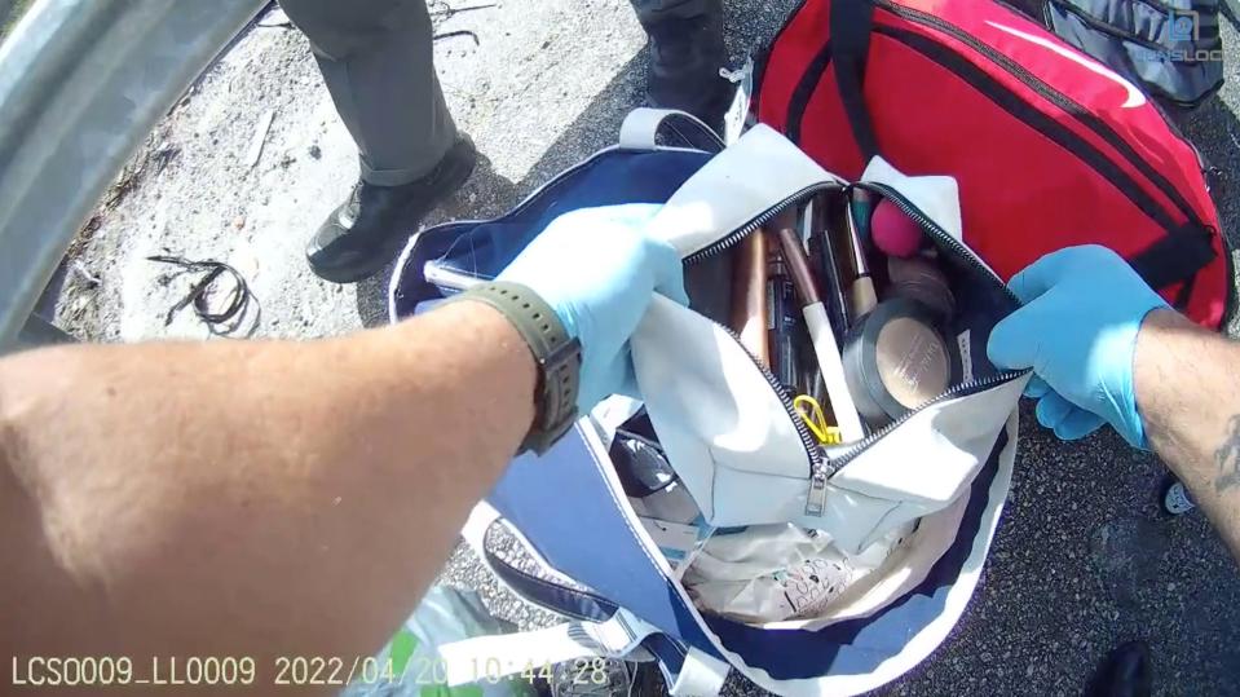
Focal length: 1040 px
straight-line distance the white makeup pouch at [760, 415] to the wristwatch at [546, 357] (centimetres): 12.8
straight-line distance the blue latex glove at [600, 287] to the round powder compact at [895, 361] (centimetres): 18.1
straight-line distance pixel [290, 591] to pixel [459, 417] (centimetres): 9.3
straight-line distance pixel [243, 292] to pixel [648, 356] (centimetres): 45.0
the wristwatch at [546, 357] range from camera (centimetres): 45.3
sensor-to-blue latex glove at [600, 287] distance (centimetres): 50.5
